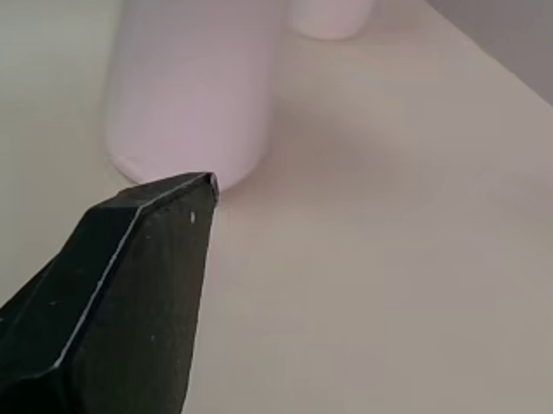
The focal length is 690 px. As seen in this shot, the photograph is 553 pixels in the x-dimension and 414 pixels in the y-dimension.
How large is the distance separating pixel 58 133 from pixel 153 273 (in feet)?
0.927

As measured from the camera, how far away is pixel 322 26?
430 mm

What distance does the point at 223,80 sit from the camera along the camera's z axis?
287 mm

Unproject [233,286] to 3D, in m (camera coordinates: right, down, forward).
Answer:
(-0.018, 0.034, 0.313)

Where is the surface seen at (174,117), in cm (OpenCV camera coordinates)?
(-4.3, -3.9, 30.1)

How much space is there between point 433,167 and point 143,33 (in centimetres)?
18.4

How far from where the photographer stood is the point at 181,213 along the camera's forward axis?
0.092 m

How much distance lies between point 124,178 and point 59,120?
0.046m

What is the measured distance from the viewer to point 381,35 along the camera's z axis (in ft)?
1.510

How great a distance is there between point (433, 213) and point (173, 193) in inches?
11.49

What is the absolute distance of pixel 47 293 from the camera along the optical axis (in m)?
0.070

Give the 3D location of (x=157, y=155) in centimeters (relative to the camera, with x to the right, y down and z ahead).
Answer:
(-5.3, -2.4, 31.8)

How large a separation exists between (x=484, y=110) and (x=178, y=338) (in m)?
0.384

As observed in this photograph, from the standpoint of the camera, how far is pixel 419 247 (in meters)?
0.348

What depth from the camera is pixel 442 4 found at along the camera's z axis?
0.507m

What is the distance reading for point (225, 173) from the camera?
12.95 inches

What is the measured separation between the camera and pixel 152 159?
1.051ft

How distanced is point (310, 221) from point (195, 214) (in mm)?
247
